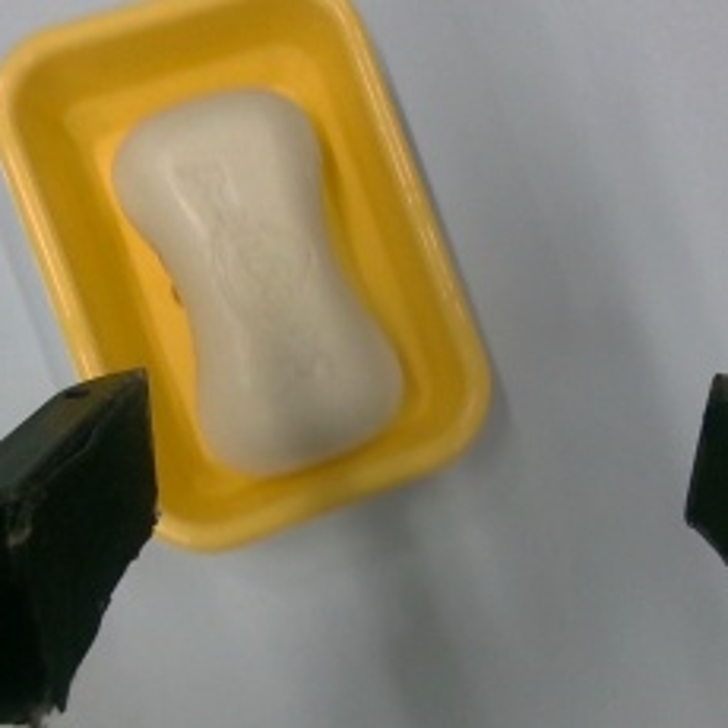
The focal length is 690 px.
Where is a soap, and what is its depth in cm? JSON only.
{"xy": [216, 166], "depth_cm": 15.6}
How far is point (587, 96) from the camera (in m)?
0.215
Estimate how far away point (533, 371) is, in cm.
20.9
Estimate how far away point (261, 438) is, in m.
0.159
